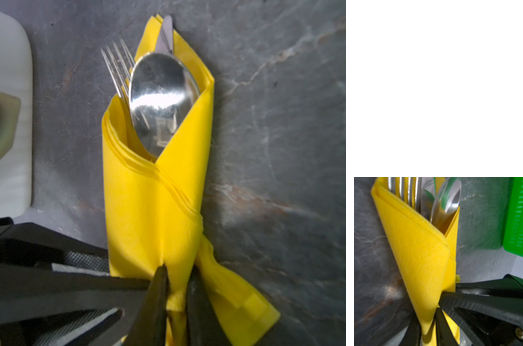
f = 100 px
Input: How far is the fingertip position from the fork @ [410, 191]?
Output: ~3.9 inches
